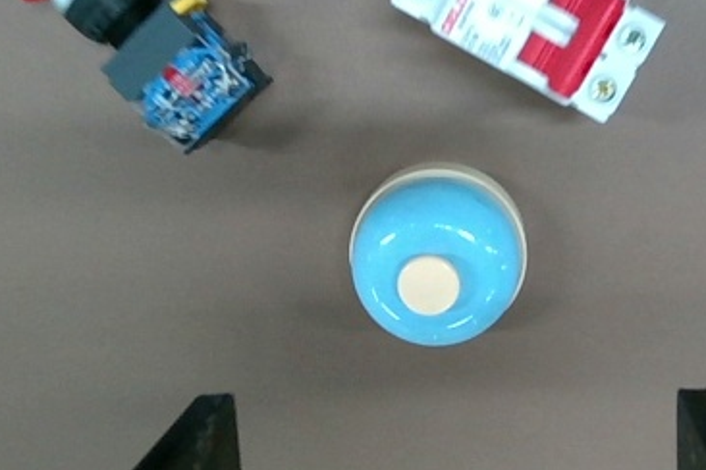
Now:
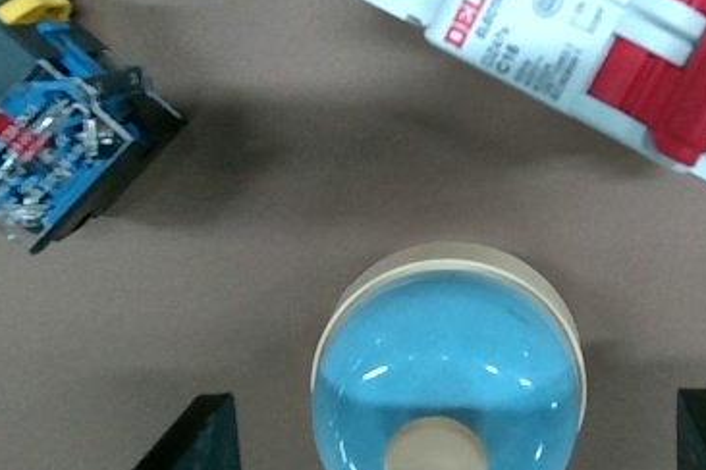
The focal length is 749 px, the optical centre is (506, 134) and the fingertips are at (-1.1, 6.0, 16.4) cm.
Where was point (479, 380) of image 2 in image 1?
[456, 239]
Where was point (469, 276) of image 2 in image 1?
[451, 180]
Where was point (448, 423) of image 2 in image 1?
[436, 261]
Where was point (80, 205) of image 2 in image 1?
[215, 125]
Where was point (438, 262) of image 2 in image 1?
[432, 171]
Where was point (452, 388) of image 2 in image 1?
[439, 242]
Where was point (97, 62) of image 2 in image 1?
[221, 38]
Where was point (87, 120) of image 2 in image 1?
[224, 73]
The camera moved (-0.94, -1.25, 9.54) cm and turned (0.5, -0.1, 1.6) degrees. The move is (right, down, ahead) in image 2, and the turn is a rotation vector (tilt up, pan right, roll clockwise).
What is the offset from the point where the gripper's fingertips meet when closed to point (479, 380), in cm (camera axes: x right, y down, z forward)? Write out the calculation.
In image 1: (456, 239)
Lens distortion: small
With the camera's turn undone = (456, 239) rotated by (-0.5, 0.1, -1.6) degrees = (460, 247)
Shift in y = 247 − 380 = -133 px
Pixels from centre = 247 − 134 = 113 px
Depth = (focal length × move down − pixels from centre × move ahead) ÷ shift = (749 × (-1.25) − 113 × 9.54) ÷ (-133) = (-936.25 − 1078.02) ÷ (-133) = -2014.27 ÷ (-133) = 15.1 cm
Right of the camera = (x − centre x) × depth ÷ focal length = (479 − 506) × 15.1 ÷ 749 = -0.5 cm
Down from the camera = (y − centre y) × depth ÷ focal length = (380 − 134) × 15.1 ÷ 749 = 5.0 cm
From the fingertips = (right, down, depth) − fingertips = (-0.5, 5.0, 15.1) − (-1.1, 6.0, 16.4) = (0.6, -1.0, -1.3) cm
Is that point where the fingertips would close? maybe
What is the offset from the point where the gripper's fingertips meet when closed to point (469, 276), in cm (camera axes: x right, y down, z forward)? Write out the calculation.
In image 1: (451, 180)
Lens distortion: small
With the camera's turn undone = (451, 180) rotated by (-0.5, 0.1, -1.6) degrees = (454, 188)
Shift in y = 188 − 276 = -88 px
Pixels from centre = 188 − 134 = 54 px
Depth = (focal length × move down − pixels from centre × move ahead) ÷ shift = (749 × (-1.25) − 54 × 9.54) ÷ (-88) = (-936.25 − 515.16) ÷ (-88) = -1451.41 ÷ (-88) = 16.5 cm
Right of the camera = (x − centre x) × depth ÷ focal length = (469 − 506) × 16.5 ÷ 749 = -0.8 cm
Down from the camera = (y − centre y) × depth ÷ focal length = (276 − 134) × 16.5 ÷ 749 = 3.1 cm
From the fingertips = (right, down, depth) − fingertips = (-0.8, 3.1, 16.5) − (-1.1, 6.0, 16.4) = (0.3, -2.9, 0.1) cm
Is that point where the fingertips would close? no
